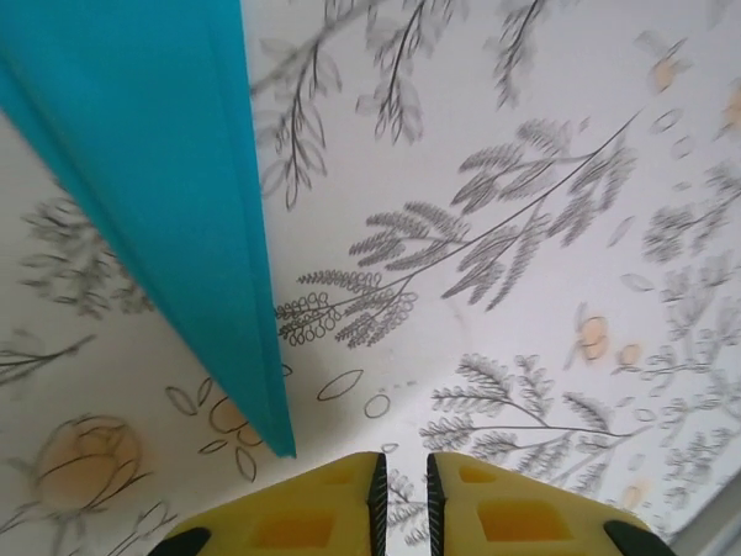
Query: lateral/vertical alignment correction for the teal paper at [127, 95]
Options: right by 4.6 cm; up by 6.7 cm | left by 4.6 cm; up by 6.7 cm | right by 4.6 cm; down by 6.7 cm | left by 4.6 cm; down by 6.7 cm
Result: left by 4.6 cm; up by 6.7 cm
Query: How far must the end effector travel sideways and vertically to aim directly at the sheet at [527, 202]?
Options: right by 3.0 cm; up by 4.1 cm | left by 3.0 cm; down by 4.1 cm | right by 3.0 cm; down by 4.1 cm | left by 3.0 cm; up by 4.1 cm
Result: right by 3.0 cm; up by 4.1 cm
Query: How far forward must the end effector still travel before its fingertips draw even with the sheet at [527, 202]?
Options: 7.2 cm | 4.9 cm
Result: 4.9 cm
Query: How far should the end effector advance along its axis to be level with the teal paper at [127, 95]?
Result: 1.5 cm
